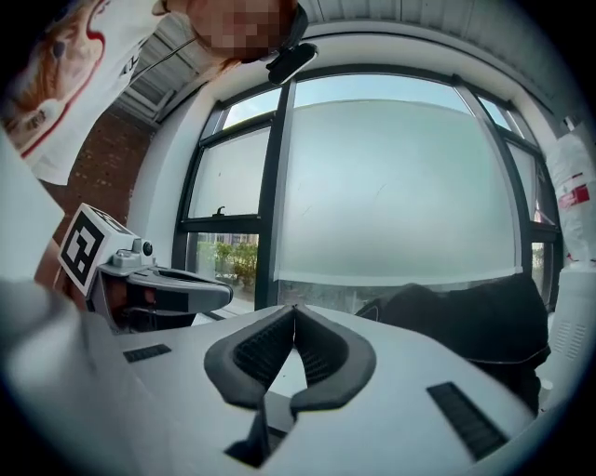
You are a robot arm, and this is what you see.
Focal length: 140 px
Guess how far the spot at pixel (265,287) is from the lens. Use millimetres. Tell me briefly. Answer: The spot at pixel (265,287) is at a depth of 675 mm.
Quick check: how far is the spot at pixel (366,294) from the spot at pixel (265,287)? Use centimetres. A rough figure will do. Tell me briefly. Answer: Straight-line distance, the spot at pixel (366,294) to the spot at pixel (265,287): 51 cm.
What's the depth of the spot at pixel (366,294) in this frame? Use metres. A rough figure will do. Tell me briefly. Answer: The spot at pixel (366,294) has a depth from the camera of 0.64 m.
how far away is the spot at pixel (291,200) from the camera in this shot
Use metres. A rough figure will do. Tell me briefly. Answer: Looking through the camera, the spot at pixel (291,200) is about 0.82 m away.
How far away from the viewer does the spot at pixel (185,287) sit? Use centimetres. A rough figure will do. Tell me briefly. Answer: The camera is separated from the spot at pixel (185,287) by 10 cm.
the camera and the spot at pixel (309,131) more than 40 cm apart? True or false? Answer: True
